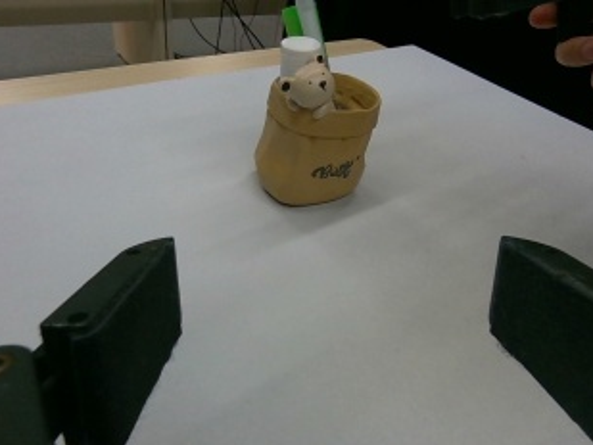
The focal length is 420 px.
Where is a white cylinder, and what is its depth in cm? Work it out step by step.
Pixel: (298, 46)
Endpoints: (281, 56), (315, 56)
Apparent span = 315 - 281 = 34 px
Actual span ≈ 2.2 cm
Distance from the camera = focal length · actual span / apparent span = 420 · 2.2 / 34 = 27.2 cm
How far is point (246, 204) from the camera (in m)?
0.308
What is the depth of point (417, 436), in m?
0.198
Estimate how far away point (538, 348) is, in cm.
8.7
